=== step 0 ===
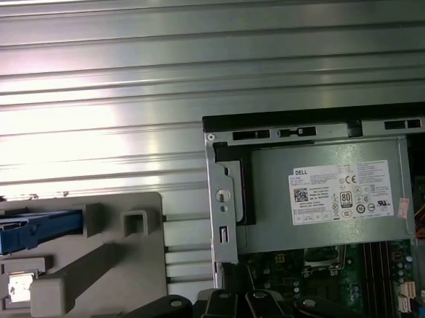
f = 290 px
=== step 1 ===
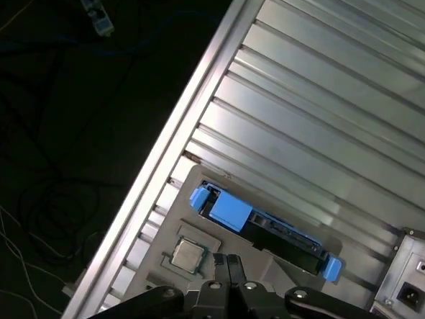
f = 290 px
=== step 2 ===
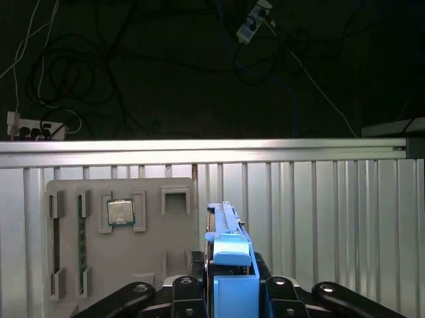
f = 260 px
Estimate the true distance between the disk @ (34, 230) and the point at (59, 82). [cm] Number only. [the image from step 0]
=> 22.2
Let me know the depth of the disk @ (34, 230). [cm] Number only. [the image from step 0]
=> 24.0
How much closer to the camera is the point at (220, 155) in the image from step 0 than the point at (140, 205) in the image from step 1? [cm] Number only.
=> 16.2
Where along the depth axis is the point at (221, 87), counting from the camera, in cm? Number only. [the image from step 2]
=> 127.2
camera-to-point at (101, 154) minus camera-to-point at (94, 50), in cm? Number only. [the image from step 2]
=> -78.9
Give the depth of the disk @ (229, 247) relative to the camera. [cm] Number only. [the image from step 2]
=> 13.4
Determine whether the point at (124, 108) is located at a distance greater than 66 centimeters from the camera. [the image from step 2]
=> Yes
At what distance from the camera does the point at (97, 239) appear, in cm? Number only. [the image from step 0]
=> 36.1
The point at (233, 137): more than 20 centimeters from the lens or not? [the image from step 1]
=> Yes
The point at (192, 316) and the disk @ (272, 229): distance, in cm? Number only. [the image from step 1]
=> 13.4
